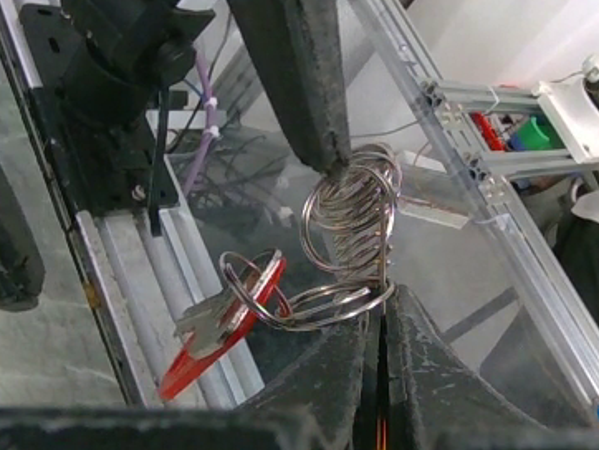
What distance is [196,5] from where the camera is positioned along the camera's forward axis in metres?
0.427

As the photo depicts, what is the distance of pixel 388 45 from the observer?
2.887ft

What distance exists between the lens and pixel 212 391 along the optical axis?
0.464 metres

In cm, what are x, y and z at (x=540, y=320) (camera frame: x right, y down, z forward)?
(29.0, 11.5, 75.6)

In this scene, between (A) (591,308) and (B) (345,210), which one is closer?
(B) (345,210)

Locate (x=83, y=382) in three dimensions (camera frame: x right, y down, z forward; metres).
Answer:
(-0.131, 0.097, 0.423)

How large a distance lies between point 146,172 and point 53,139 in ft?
0.226

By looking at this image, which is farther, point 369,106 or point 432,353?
point 369,106

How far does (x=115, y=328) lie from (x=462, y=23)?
4.505ft

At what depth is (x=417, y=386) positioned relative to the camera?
8.5cm

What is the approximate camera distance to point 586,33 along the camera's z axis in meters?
2.047

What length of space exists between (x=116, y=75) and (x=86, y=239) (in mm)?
117

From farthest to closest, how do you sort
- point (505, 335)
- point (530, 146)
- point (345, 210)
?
point (530, 146)
point (505, 335)
point (345, 210)

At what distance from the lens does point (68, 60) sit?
538 mm

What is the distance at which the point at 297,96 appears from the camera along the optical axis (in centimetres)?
9.4

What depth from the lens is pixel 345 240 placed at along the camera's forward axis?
0.137 meters

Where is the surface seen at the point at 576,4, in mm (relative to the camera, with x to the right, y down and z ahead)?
(822, -658, 1810)

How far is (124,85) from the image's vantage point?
0.479 m

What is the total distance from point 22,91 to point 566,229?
2.568 feet

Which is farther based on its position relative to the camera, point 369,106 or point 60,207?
point 369,106

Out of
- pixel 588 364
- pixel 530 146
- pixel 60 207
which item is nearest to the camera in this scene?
pixel 60 207

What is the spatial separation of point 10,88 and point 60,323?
190mm

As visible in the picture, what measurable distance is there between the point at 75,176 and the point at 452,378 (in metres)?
0.444
